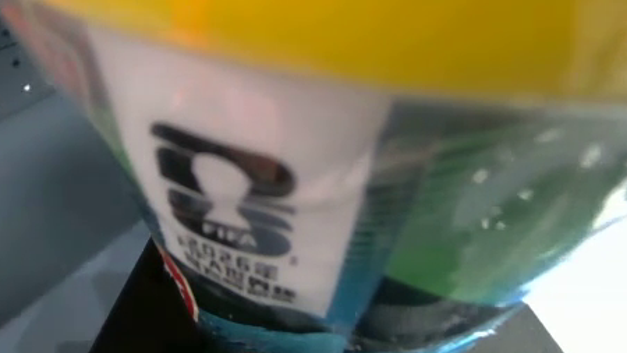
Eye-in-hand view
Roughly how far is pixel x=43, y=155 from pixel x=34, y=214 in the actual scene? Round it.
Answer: 5 cm.
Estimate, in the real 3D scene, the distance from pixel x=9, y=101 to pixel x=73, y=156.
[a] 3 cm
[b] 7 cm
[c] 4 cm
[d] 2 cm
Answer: b
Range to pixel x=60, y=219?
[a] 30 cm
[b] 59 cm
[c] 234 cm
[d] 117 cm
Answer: a
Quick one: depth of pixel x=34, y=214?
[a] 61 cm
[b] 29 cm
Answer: b
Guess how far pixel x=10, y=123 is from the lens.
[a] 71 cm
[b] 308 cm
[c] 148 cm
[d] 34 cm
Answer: d
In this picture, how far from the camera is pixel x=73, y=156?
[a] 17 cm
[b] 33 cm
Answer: b
